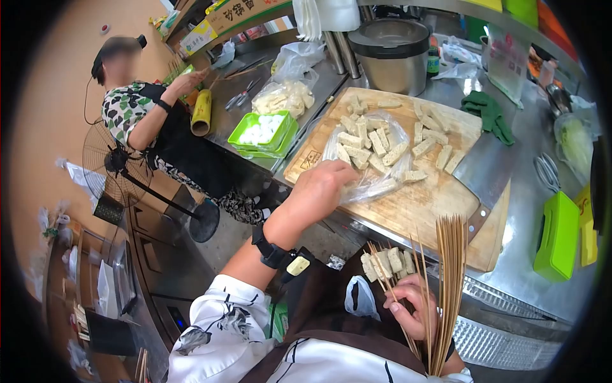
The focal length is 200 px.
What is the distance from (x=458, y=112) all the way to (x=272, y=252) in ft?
1.636

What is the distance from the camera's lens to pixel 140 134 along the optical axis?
1.501ft

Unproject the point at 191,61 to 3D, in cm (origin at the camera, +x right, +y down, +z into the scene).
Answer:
(-102.7, -109.2, 124.0)

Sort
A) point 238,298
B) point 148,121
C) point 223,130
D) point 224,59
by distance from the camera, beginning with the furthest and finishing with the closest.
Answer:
point 224,59, point 223,130, point 148,121, point 238,298

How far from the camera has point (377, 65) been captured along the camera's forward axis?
426 mm

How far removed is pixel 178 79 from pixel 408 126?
75.1 centimetres

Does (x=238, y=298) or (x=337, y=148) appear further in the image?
(x=337, y=148)

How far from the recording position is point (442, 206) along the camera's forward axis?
286 mm

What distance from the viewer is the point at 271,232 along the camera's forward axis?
0.281 metres

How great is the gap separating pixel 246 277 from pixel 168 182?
1513mm

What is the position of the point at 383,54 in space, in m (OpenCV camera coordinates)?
(0.160, -0.276, 0.323)

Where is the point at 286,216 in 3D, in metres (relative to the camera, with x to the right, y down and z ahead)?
(-0.031, 0.045, 0.281)

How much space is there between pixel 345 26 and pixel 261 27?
230.9 centimetres

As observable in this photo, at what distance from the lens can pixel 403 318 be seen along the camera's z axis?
0.211 meters

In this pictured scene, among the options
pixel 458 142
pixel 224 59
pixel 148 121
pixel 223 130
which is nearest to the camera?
pixel 458 142

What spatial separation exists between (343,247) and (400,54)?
1044mm

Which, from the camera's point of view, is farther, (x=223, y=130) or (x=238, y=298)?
(x=223, y=130)

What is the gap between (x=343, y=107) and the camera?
49.3cm

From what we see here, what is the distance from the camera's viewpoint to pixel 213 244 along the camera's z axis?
61.00 inches

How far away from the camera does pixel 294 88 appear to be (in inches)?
21.10

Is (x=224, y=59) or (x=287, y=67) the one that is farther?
(x=224, y=59)

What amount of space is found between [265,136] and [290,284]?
0.481 m

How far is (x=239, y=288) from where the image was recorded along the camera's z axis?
26.4 centimetres
